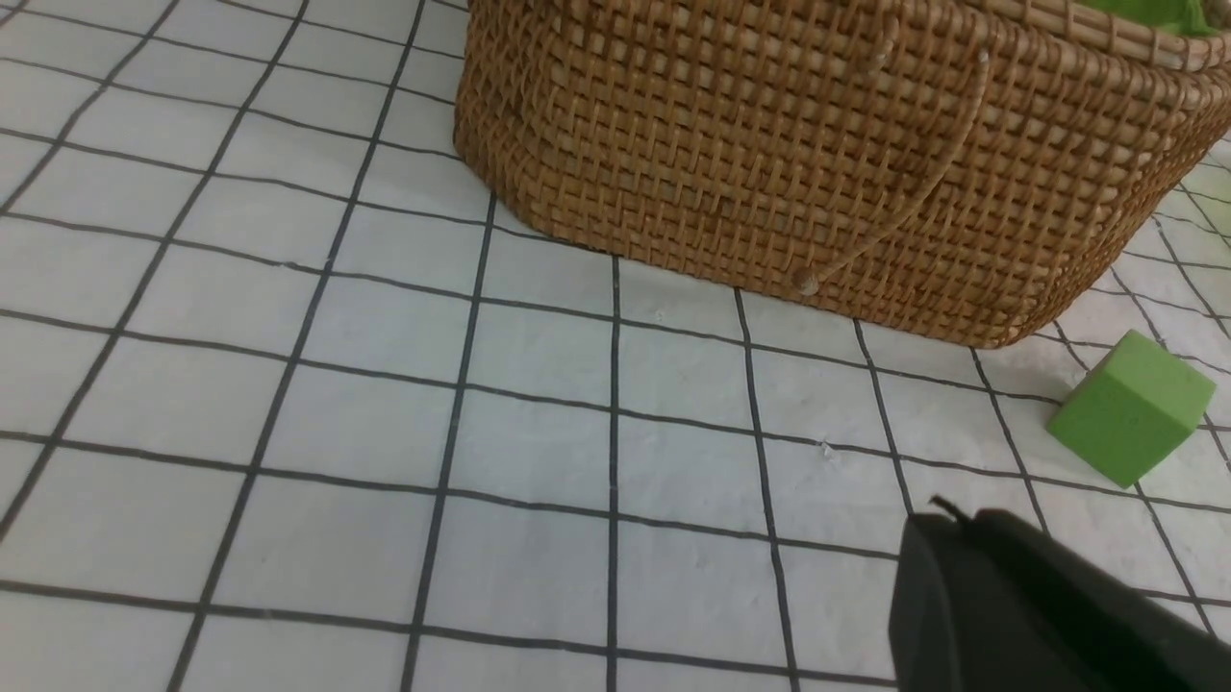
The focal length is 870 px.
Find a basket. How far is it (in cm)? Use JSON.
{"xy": [769, 144], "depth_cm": 27.2}
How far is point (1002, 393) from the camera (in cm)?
31.6
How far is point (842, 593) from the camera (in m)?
0.237
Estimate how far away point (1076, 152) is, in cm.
27.0
